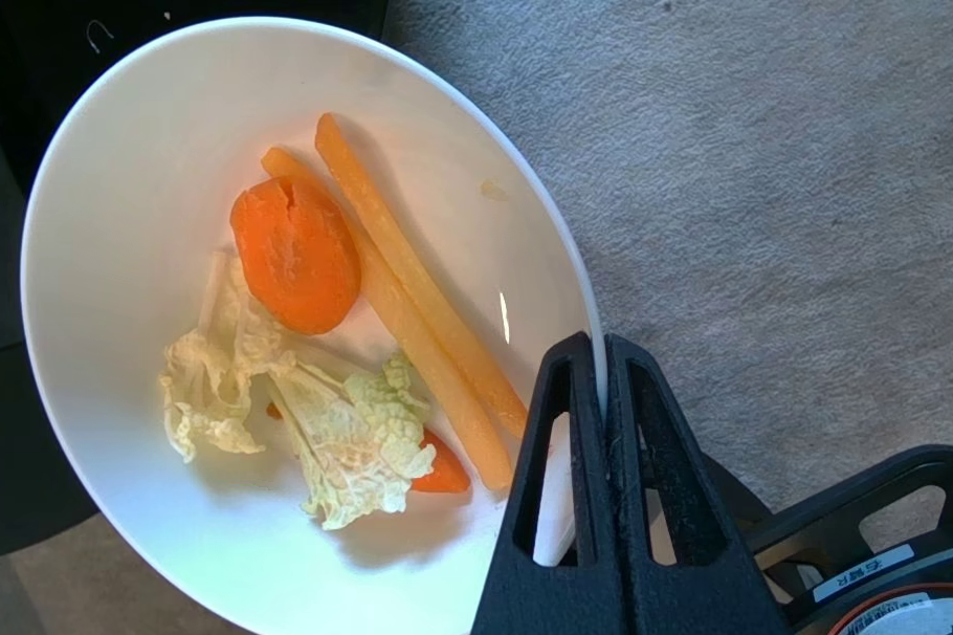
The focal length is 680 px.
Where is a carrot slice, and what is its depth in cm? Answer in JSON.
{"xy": [292, 237], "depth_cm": 15.0}
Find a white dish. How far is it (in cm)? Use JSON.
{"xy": [361, 590], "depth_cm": 15.7}
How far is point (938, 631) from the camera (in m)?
0.232
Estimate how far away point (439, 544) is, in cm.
16.3
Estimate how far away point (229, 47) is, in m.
0.122
